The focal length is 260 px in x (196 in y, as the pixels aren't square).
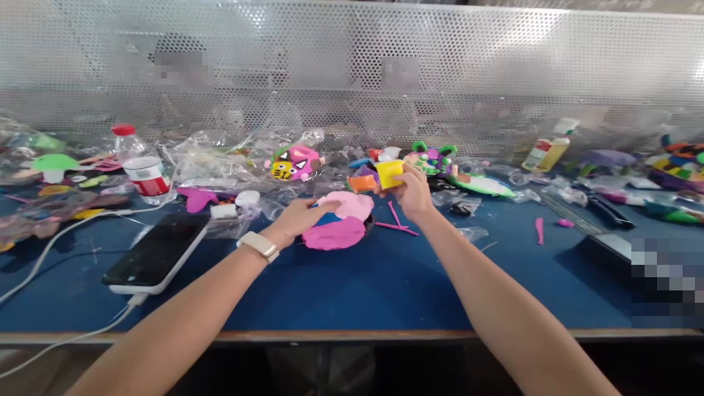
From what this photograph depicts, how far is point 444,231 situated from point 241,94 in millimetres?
1212

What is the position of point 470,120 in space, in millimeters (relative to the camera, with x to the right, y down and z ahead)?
(527, -461, 1156)

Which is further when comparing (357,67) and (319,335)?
(357,67)

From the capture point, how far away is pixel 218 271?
34.5cm

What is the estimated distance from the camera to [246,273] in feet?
1.19

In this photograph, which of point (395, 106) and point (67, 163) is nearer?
point (67, 163)

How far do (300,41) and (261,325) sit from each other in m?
1.20

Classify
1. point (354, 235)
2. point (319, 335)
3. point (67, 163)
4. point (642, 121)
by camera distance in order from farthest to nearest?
1. point (642, 121)
2. point (67, 163)
3. point (354, 235)
4. point (319, 335)

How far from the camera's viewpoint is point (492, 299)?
0.36 m

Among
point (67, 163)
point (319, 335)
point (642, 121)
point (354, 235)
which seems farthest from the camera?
point (642, 121)

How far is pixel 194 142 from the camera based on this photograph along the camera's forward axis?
0.61 meters

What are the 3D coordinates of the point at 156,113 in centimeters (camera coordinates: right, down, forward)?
(-82.3, -46.6, 98.9)

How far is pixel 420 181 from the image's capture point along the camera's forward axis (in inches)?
17.41

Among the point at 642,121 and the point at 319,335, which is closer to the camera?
the point at 319,335

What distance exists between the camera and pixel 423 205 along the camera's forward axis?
43.7cm

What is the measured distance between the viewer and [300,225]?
1.398 feet

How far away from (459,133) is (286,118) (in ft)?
2.63

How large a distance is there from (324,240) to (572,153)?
999 millimetres

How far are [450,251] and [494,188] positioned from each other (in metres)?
0.36

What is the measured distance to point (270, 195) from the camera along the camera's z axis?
61.0 centimetres

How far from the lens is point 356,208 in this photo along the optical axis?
49.3 cm

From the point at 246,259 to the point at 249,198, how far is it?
0.25m

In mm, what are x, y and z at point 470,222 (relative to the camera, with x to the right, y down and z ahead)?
(250, 67, 587)
